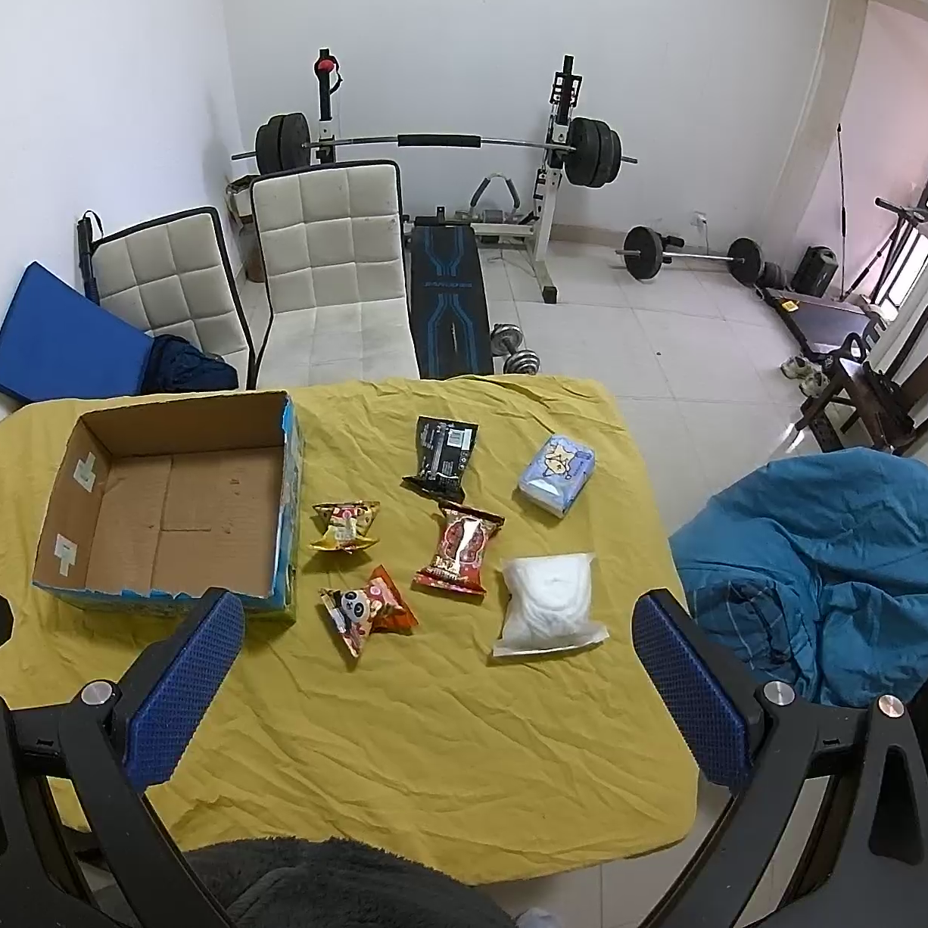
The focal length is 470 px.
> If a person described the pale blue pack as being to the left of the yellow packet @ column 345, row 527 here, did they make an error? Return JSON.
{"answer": "yes"}
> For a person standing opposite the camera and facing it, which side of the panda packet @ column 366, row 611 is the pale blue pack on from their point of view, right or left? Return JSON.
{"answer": "left"}
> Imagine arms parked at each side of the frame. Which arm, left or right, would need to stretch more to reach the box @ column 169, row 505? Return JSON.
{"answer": "right"}
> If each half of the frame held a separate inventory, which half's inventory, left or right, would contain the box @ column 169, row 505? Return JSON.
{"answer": "left"}
